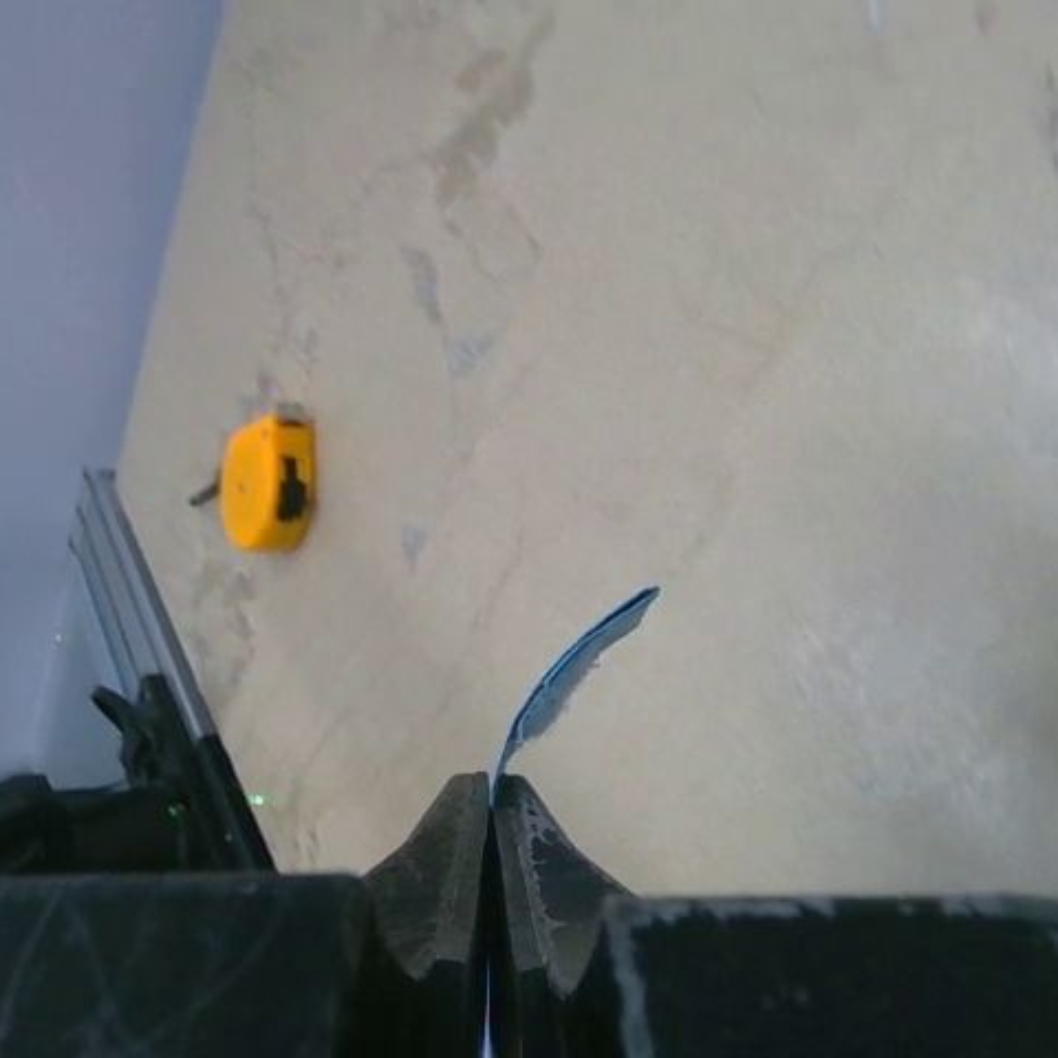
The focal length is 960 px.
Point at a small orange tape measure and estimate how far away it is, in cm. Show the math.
Pixel: (270, 479)
Edges: (231, 542), (310, 420)
Span in pixels = √((310 - 231)² + (542 - 420)²) = 145 px
Real span ≈ 6.6 cm
Depth = focal length × real span / span in pixels = 960 × 6.6 / 145 = 43.7 cm
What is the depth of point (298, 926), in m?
0.041
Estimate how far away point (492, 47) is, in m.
0.319
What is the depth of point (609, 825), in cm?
26.2
